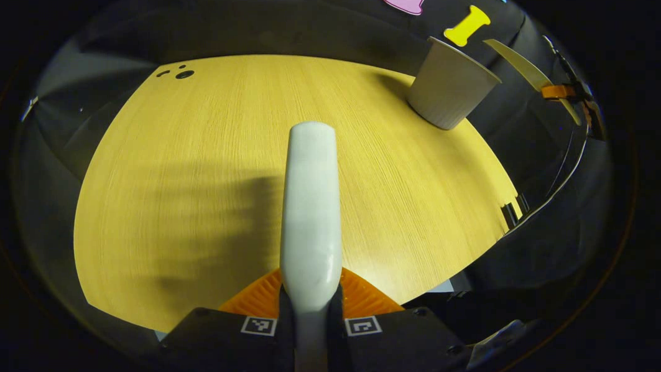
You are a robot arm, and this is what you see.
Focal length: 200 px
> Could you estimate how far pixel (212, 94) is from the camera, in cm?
The camera is 32.3 centimetres from pixel (212, 94).
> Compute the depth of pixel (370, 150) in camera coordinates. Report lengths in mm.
It's roughly 347 millimetres from the lens.
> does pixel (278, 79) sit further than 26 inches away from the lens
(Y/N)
N
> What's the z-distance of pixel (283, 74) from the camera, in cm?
The camera is 41.8 centimetres from pixel (283, 74).
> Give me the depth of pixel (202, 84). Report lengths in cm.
That's 33.4 centimetres.
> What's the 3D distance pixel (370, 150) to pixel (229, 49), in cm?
Best guess: 54.0 centimetres.
